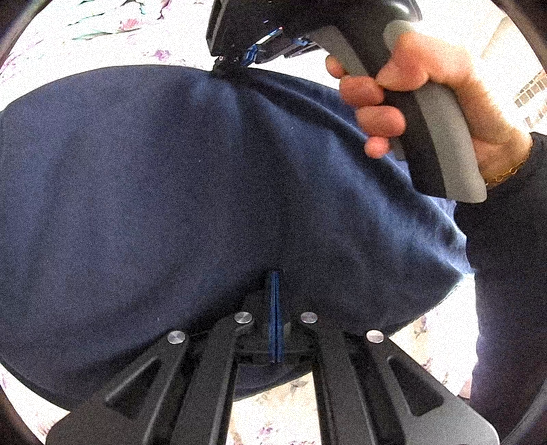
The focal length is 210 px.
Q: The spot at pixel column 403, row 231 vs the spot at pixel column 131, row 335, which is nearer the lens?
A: the spot at pixel column 131, row 335
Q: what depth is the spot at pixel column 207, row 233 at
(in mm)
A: 107 mm
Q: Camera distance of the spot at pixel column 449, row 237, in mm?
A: 171 mm
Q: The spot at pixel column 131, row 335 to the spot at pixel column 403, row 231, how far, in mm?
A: 197 mm
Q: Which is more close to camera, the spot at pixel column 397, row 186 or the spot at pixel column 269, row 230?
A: the spot at pixel column 269, row 230
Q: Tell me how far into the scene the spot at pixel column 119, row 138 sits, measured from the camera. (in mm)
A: 93 mm
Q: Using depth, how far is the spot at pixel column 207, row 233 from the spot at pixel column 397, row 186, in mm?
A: 157 mm
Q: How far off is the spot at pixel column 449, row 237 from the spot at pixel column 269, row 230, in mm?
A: 204 mm
